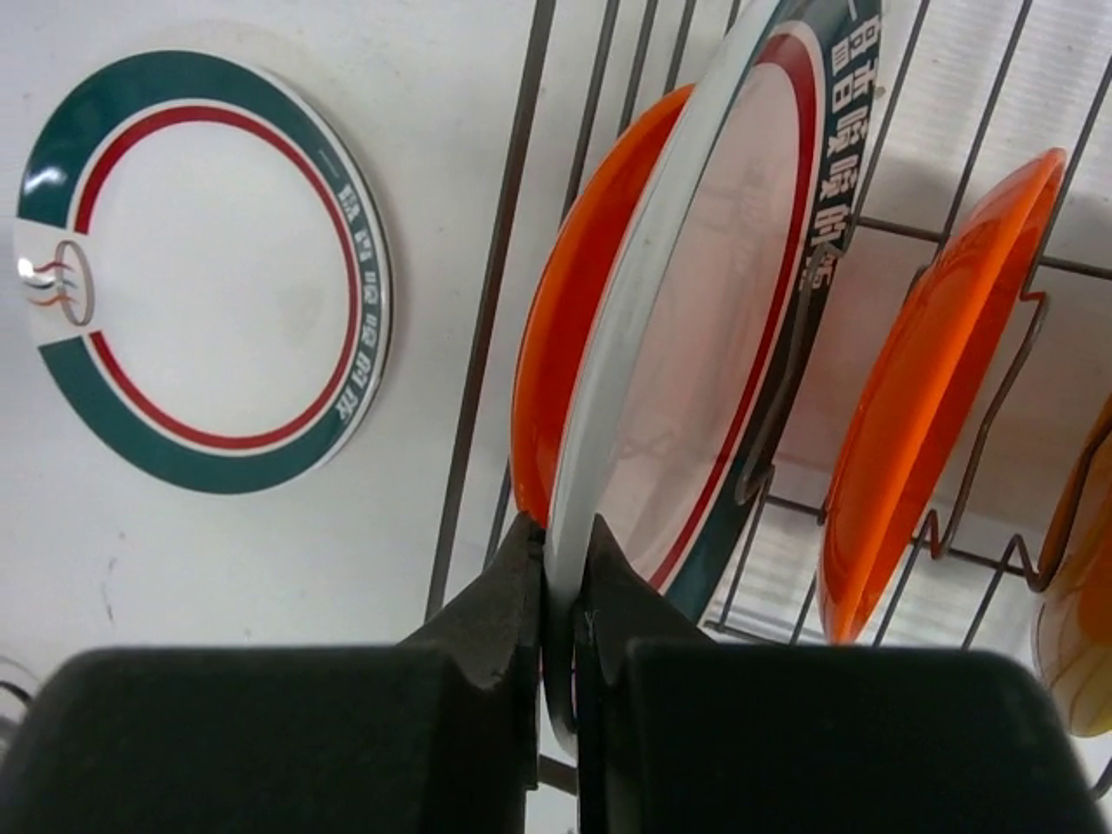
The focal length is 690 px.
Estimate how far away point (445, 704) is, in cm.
3.8
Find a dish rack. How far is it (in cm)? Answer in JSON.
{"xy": [935, 537], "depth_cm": 27.3}
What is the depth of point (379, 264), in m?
0.291
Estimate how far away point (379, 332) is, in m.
0.299
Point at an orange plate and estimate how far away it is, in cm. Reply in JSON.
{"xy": [935, 355], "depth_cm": 14.3}
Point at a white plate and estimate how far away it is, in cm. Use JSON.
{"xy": [202, 261], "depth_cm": 32.2}
